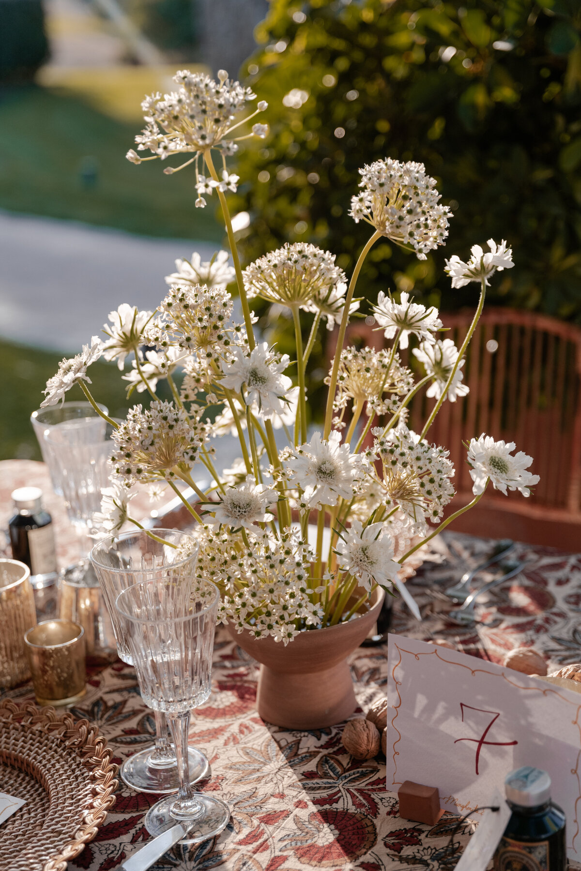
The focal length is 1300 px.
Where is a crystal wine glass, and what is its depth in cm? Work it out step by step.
Location: (116, 578)
Endpoints: (137, 531), (160, 792)
Size in pixels = sqrt((160 - 137)^2 + (792 - 531)^2) = 262 px
Actual size: about 17.7 cm
Depth = focal length * actual size / size in pixels = 1300 * 17.7 / 262 = 87.8 cm
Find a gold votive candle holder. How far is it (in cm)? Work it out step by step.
Location: (56, 662)
Endpoints: (52, 620), (61, 706)
Size in pixels = sqrt((61 - 52)^2 + (706 - 620)^2) = 86 px
Actual size: about 6.4 cm
Depth = focal length * actual size / size in pixels = 1300 * 6.4 / 86 = 96.7 cm
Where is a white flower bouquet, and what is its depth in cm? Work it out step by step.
Location: (269, 397)
Endpoints: (225, 75), (334, 623)
Size in pixels = sqrt((334 - 225)^2 + (623 - 75)^2) = 559 px
Actual size: about 35.6 cm
Depth = focal length * actual size / size in pixels = 1300 * 35.6 / 559 = 82.8 cm
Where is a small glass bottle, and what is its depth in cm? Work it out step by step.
Location: (33, 536)
Endpoints: (23, 487), (43, 586)
Size in pixels = sqrt((43 - 23)^2 + (586 - 487)^2) = 101 px
Actual size: about 8.5 cm
Depth = focal length * actual size / size in pixels = 1300 * 8.5 / 101 = 109.4 cm
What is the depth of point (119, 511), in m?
0.842
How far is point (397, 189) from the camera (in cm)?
81.6
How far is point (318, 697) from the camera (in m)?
0.916
